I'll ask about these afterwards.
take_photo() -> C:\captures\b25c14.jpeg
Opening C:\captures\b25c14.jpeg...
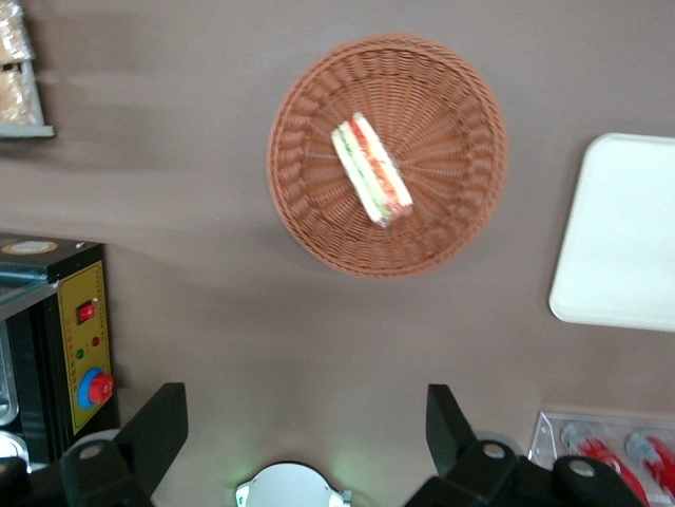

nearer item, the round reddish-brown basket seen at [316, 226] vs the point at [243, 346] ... the round reddish-brown basket seen at [316, 226]
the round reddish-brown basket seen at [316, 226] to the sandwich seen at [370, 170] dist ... 12.6 cm
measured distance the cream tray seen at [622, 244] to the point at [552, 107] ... 22.1 cm
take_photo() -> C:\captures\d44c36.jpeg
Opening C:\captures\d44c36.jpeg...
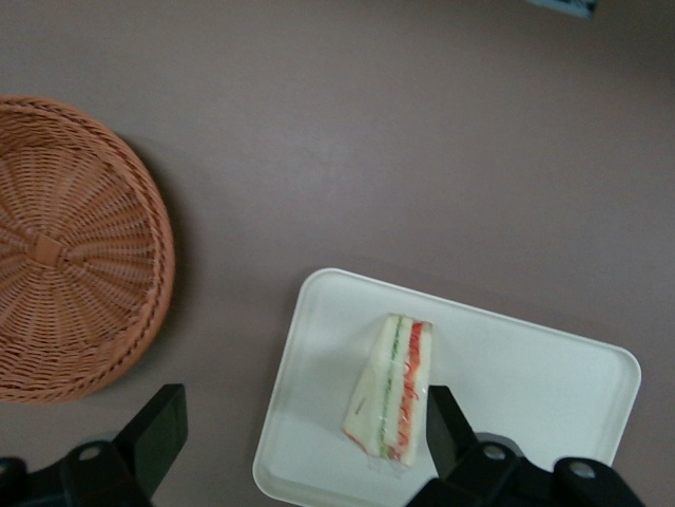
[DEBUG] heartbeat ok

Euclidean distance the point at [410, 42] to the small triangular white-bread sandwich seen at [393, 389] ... 34.6 cm
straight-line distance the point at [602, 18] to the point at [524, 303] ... 30.1 cm
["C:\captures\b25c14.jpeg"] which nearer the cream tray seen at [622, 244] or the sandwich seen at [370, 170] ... the sandwich
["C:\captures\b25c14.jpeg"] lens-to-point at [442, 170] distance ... 54.2 cm
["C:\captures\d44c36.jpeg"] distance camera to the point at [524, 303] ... 43.9 cm
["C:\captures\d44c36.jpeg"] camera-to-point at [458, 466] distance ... 10.0 cm
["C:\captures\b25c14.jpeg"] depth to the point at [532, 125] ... 53.5 cm
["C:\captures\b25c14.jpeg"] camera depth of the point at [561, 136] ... 53.8 cm
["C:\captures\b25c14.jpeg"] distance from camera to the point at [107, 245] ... 60.4 cm
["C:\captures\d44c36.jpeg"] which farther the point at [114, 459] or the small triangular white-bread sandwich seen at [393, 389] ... the small triangular white-bread sandwich seen at [393, 389]
